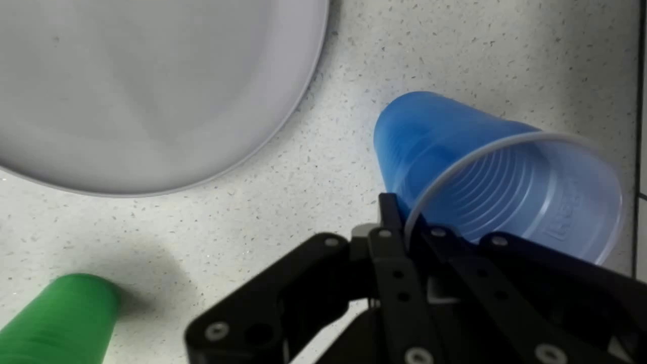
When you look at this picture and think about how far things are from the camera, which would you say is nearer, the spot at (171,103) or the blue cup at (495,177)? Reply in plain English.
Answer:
The blue cup at (495,177), by the look of it.
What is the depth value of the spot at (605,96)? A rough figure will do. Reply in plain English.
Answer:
Approximately 29 cm.
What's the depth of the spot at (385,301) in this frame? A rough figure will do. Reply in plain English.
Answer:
About 9 cm from the camera.
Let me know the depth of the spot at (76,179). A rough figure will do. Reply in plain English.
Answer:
The depth is 25 cm.
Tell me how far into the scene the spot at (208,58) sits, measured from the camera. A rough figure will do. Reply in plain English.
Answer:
Roughly 24 cm from the viewpoint.
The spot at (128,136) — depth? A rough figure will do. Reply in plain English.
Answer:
25 cm from the camera.
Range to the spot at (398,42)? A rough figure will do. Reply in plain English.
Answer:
25 cm from the camera.
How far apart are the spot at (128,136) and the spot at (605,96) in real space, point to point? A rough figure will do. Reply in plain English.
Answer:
Looks like 36 cm.
